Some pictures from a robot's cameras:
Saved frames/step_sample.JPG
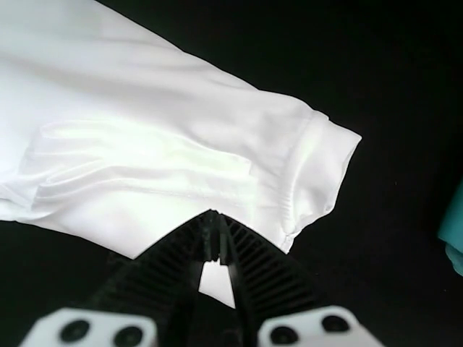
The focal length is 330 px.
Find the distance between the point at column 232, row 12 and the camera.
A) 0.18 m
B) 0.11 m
A

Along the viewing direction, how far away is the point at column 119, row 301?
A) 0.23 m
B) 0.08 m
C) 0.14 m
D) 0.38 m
B

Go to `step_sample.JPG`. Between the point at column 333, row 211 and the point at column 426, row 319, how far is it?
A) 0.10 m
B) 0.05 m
A

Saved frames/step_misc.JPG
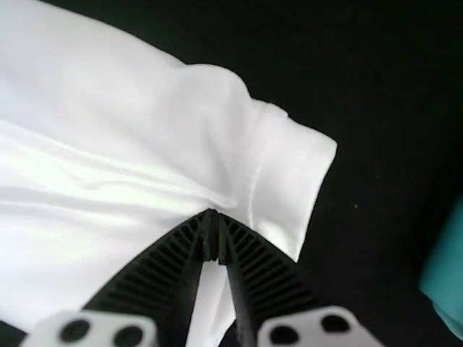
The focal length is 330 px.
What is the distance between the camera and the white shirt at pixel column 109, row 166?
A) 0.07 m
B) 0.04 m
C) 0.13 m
C

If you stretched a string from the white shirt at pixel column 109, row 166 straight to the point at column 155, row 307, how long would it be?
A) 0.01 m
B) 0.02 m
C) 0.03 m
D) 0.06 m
D

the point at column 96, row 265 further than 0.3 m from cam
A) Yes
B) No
B

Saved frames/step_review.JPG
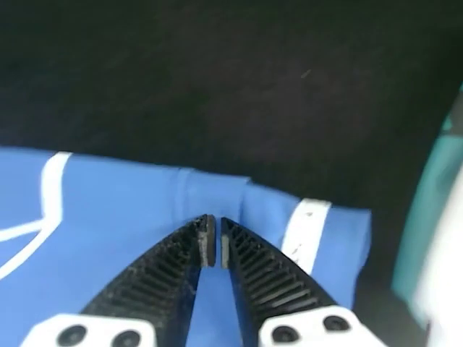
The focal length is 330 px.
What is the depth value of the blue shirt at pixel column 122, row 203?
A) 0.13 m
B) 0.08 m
A

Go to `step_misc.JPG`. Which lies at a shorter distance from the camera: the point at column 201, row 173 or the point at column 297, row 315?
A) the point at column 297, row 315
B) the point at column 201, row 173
A

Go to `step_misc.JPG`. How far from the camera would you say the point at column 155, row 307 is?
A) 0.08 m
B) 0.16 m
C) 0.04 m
A

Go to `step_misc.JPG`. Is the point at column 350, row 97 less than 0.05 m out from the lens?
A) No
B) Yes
A

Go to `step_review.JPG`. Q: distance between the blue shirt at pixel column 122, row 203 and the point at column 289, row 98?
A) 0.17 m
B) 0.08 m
B

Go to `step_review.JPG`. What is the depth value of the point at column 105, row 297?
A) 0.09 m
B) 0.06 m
A

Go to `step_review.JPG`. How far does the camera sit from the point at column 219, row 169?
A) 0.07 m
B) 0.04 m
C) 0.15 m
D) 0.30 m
C

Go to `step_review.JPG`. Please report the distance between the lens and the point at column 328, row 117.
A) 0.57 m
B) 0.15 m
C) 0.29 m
B

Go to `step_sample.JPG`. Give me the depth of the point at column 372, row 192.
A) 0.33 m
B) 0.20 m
B

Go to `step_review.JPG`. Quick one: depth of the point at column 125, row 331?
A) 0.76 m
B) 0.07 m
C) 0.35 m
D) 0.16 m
B

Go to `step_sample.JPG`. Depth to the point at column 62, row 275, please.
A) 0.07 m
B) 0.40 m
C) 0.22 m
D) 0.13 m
C

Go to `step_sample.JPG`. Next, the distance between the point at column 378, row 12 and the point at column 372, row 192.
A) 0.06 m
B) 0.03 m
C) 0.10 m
C

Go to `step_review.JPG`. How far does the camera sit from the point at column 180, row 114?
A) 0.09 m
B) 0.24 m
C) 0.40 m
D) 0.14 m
D

